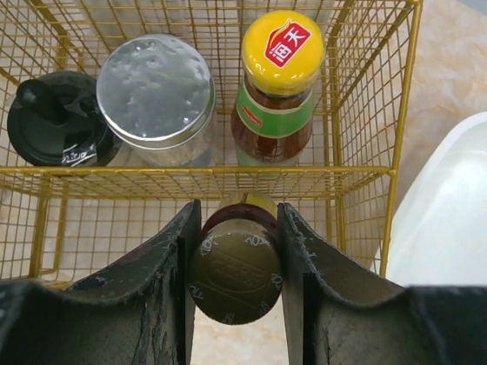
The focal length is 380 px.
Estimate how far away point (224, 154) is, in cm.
36.2
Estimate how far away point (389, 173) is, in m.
0.210
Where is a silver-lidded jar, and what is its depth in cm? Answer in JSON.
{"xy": [155, 91], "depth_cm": 18.4}
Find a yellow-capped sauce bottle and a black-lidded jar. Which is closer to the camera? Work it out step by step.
Yellow-capped sauce bottle: at (281, 78), depth ≈ 14.5 cm
Black-lidded jar: at (56, 122), depth ≈ 20.9 cm
Comparison: 14.5 < 20.9
Answer: yellow-capped sauce bottle
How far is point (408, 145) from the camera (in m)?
0.375
